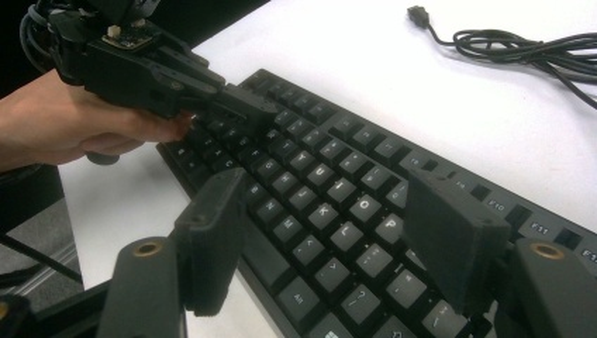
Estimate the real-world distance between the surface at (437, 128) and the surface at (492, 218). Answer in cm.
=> 16.0 cm
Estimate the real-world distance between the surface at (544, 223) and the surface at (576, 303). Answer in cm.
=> 10.3 cm
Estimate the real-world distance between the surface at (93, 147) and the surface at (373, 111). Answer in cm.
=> 21.6 cm
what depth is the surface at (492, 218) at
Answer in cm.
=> 7.1 cm
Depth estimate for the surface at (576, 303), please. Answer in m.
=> 0.052 m
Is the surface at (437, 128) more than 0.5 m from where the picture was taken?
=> no
